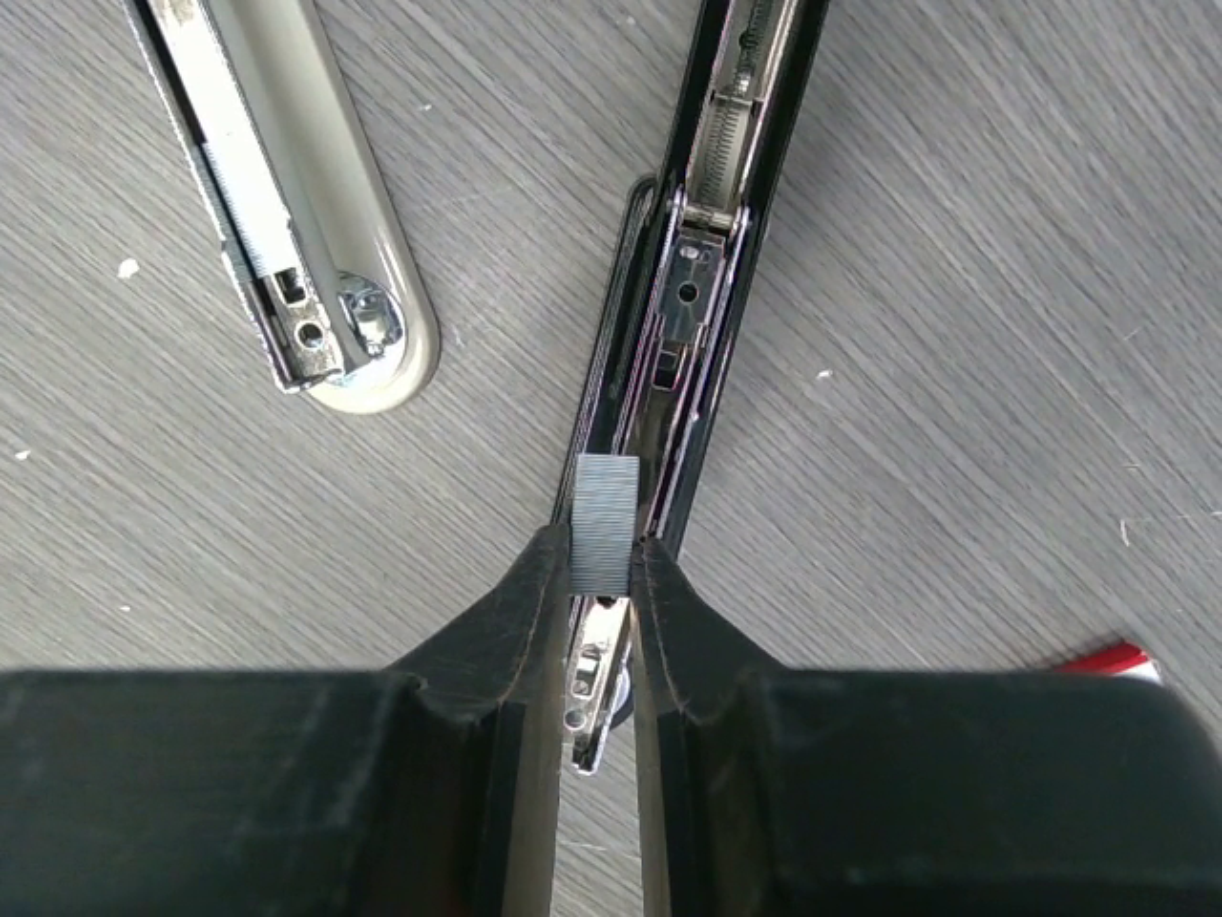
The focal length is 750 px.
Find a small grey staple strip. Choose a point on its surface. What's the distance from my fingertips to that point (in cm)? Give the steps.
Where the fingertips would meet: at (599, 548), depth ≈ 14.9 cm
Small grey staple strip: at (606, 501), depth ≈ 14.7 cm
Forward = object depth - fingertip depth = 14.7 - 14.9 = -0.2 cm
Right of the fingertips ≈ 0.1 cm
Down from the fingertips ≈ -0.9 cm
Straight-line distance = √(forward² + right² + down²) = √((-0.2)² + 0.1² + (-0.9)²) = 0.9 cm
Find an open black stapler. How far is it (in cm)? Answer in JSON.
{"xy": [736, 172], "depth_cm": 15.2}
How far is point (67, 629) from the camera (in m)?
0.21
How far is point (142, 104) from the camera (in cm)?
16.9
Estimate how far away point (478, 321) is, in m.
0.18
